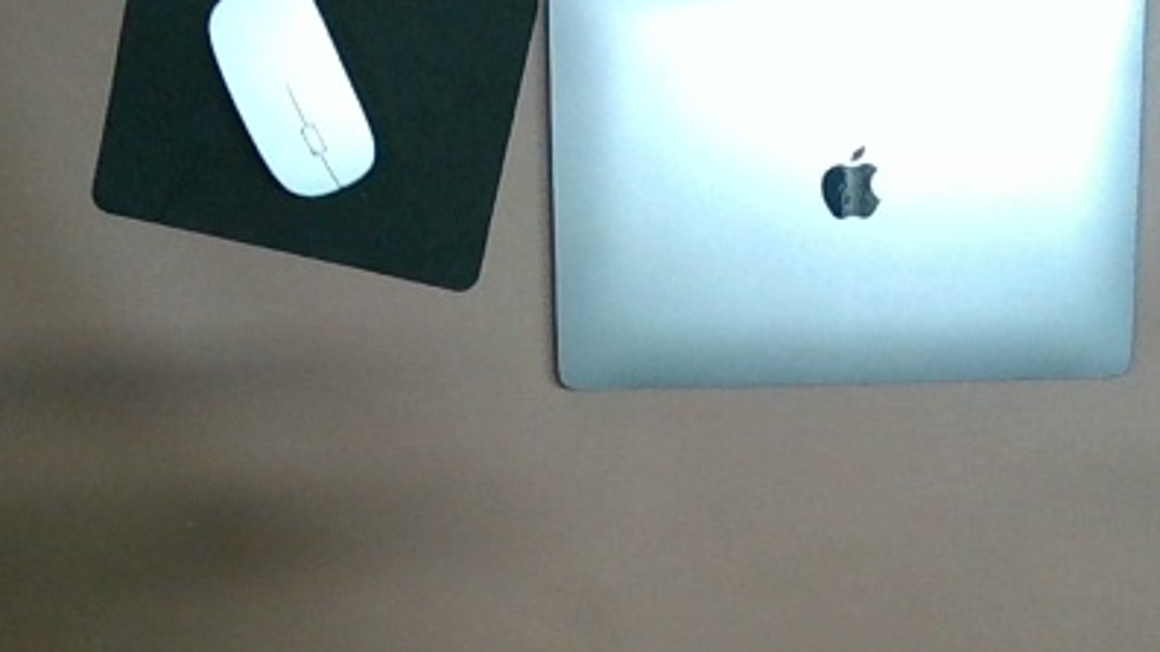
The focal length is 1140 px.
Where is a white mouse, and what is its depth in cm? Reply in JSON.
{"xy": [273, 42], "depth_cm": 56.6}
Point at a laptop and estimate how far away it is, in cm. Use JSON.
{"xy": [831, 173], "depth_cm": 58.3}
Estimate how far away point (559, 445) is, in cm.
60.9
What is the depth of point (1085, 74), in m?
0.577
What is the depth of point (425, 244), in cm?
59.6
